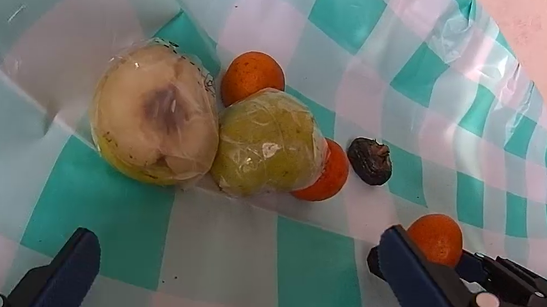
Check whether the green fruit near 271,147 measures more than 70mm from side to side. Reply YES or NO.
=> NO
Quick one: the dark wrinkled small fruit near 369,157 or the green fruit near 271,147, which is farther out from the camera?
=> dark wrinkled small fruit
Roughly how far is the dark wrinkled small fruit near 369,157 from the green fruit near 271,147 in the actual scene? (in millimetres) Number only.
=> 112
